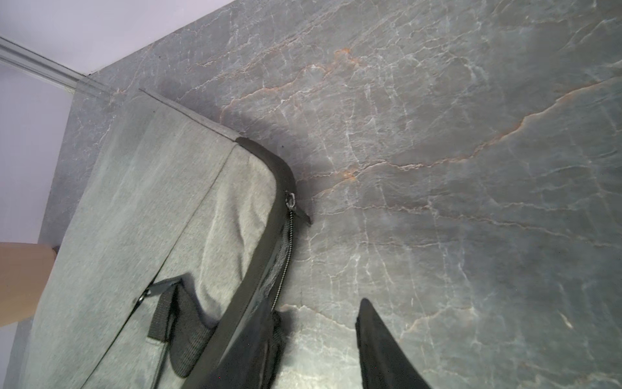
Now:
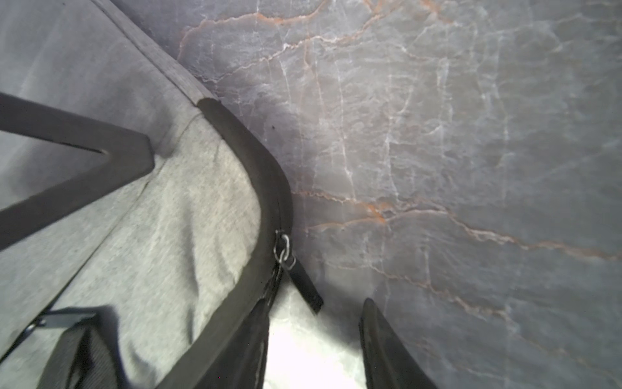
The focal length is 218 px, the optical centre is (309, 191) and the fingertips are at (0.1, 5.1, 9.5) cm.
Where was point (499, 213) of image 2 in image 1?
[412, 152]
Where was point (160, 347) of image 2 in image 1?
[222, 284]
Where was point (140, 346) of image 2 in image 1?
[210, 286]
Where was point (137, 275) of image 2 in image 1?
[205, 246]
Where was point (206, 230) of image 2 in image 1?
[245, 204]
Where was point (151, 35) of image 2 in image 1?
[203, 115]
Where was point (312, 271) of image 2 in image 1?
[319, 222]
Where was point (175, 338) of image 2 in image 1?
[231, 276]
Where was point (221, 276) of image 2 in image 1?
[256, 224]
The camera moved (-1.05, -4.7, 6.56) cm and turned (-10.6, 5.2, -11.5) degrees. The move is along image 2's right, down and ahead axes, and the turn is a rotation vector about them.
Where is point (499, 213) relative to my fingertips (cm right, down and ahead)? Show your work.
Match in image 1: (412, 152)
Lens distortion: small
Without the rotation = (412, 152) rotated by (10.6, -5.2, 11.5) degrees = (402, 131)
Parallax in x = 402 - 499 = -97 px
Pixels from centre = 402 - 309 = 93 px
Depth = (focal length · move right - pixels from centre · move ahead) / parallax = (218 · (-1.05) - 93 · 6.56) / (-97) = (-228.9 - 610.08) / (-97) = -838.98 / (-97) = 8.6 cm
Right of the camera = (x - centre x) · depth / focal length = (499 - 309) · 8.6 / 218 = 7.5 cm
Down from the camera = (y - centre y) · depth / focal length = (213 - 191) · 8.6 / 218 = 0.9 cm
Offset = (right, down, depth) - fingertips = (7.5, 0.9, 8.6) - (0.1, 5.1, 9.5) = (7.4, -4.2, -0.9) cm
Between the fingers? no
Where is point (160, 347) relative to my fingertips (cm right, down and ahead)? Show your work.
Match in image 1: (222, 284)
Lens distortion: small
Without the rotation = (222, 284) rotated by (10.6, -5.2, 11.5) degrees = (191, 222)
Parallax in y = 222 - 347 = -125 px
Pixels from centre = 222 - 191 = 31 px
Depth = (focal length · move down - pixels from centre · move ahead) / parallax = (218 · (-4.7) - 31 · 6.56) / (-125) = (-1024.6 - 203.36) / (-125) = -1227.96 / (-125) = 9.8 cm
Right of the camera ≈ -6.7 cm
Down from the camera ≈ 6.5 cm
Offset = (right, down, depth) - fingertips = (-6.7, 6.5, 9.8) - (0.1, 5.1, 9.5) = (-6.8, 1.4, 0.3) cm
Between the fingers? no
